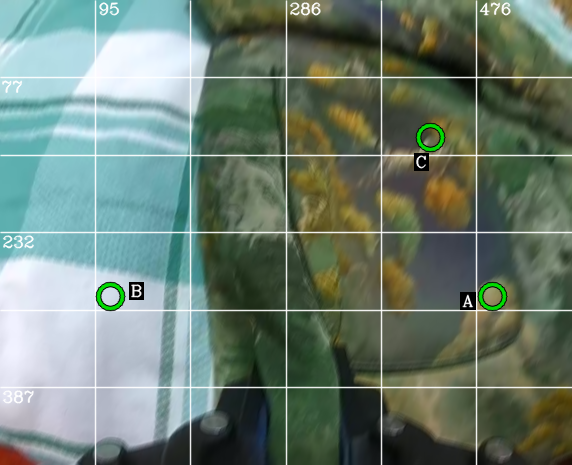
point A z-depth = 147 millimeters
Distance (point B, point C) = 178 millimeters
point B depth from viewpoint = 128 millimeters
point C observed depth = 183 millimeters
